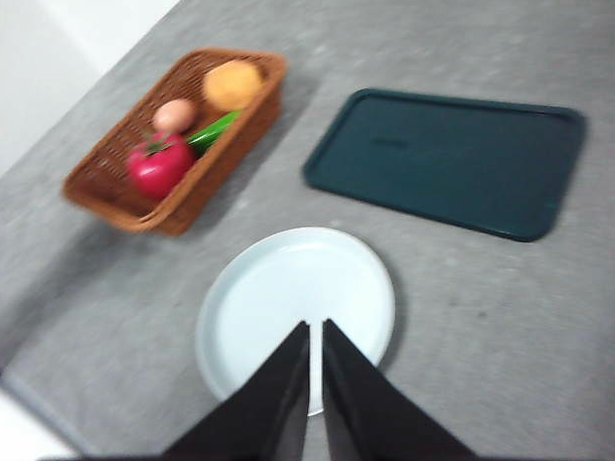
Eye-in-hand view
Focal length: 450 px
whether pixel (373,205) is farther from the viewer than pixel (521,415)
True or false?

true

pixel (51,164) vs pixel (491,210), which is further away

Pixel (51,164), by depth.

Is pixel (302,105) more remote from the camera than pixel (230,376)? True or false?

true

How far off is pixel (295,165) from whoever took this picture?

Roughly 54.0 cm from the viewpoint.

need distance pixel (521,415) to pixel (51,164)

It's about 74.2 cm.

If you measured straight from pixel (491,210) to pixel (295,165) with a ruler, what would you get?

Estimated: 23.2 cm.

